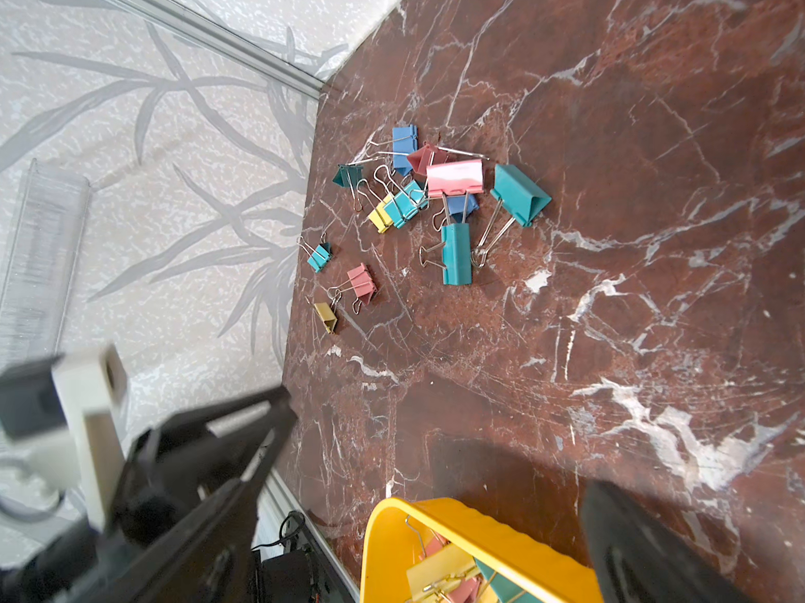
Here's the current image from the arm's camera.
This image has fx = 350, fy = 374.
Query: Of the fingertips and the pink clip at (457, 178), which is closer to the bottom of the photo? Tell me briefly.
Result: The fingertips are closer to the bottom edge than the pink clip at (457, 178).
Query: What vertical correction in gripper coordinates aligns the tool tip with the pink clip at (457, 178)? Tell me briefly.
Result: Move 3.6 cm up.
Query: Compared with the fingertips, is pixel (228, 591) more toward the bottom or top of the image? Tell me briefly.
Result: Pixel (228, 591) is nearer the bottom of the image than the fingertips.
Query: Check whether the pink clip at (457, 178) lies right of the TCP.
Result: yes
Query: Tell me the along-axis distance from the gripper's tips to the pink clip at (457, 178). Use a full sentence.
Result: The gripper's remaining advance to be level with the pink clip at (457, 178) is 26.0 cm.
